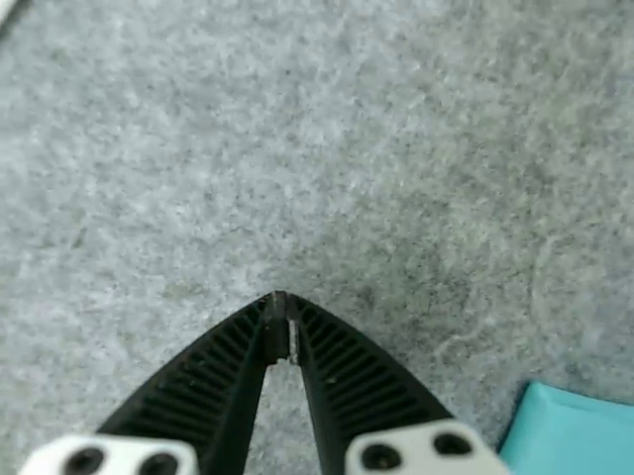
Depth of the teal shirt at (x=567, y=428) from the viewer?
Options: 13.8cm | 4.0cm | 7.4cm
13.8cm

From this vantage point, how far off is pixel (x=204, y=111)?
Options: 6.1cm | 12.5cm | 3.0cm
12.5cm

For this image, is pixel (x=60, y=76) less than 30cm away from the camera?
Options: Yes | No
Yes

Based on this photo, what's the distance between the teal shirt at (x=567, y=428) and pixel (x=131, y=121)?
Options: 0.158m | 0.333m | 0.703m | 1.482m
0.158m

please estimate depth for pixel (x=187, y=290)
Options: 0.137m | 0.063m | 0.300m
0.137m

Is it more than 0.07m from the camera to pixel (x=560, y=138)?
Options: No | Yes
Yes

